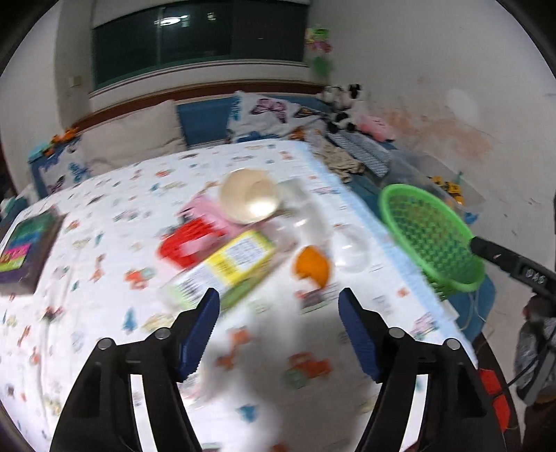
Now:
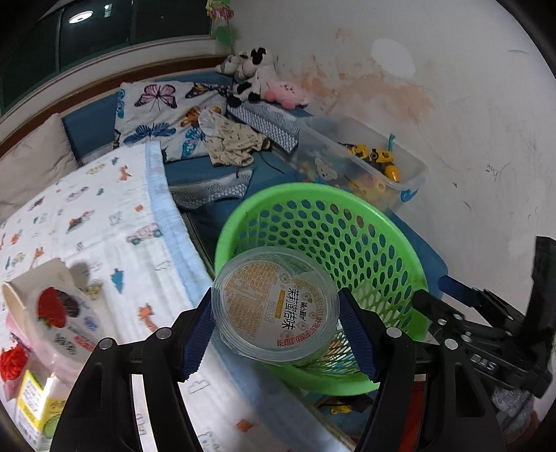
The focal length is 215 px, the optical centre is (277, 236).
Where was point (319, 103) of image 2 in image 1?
[405, 140]
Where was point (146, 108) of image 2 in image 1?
[260, 117]
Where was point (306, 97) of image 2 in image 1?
[394, 133]
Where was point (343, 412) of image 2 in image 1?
hidden
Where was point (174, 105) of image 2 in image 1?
[284, 120]
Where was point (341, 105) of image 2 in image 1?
[422, 144]
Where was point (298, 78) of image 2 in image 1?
[387, 115]
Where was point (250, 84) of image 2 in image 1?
[347, 115]
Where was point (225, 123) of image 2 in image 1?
[327, 145]
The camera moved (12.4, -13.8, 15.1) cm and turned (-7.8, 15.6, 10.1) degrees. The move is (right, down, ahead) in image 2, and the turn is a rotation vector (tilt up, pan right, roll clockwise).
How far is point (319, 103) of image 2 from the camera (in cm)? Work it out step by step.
In image 1: (405, 140)
Lens distortion: too large to triangulate
Depth: about 86.2 cm
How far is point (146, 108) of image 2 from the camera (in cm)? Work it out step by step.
In image 1: (260, 117)
Lens distortion: too large to triangulate
Depth: about 71.9 cm
